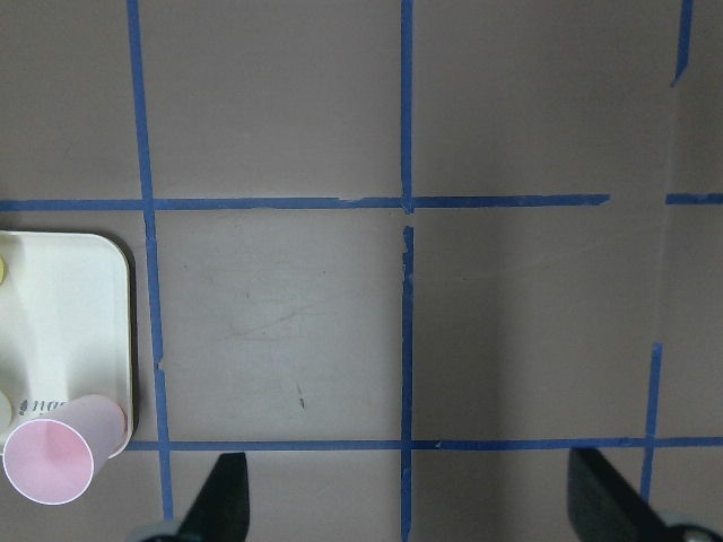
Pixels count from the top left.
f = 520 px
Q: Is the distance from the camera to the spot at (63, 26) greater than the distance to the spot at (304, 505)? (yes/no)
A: no
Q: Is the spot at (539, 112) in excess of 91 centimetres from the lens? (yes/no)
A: no
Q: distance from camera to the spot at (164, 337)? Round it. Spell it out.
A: fifty-one centimetres
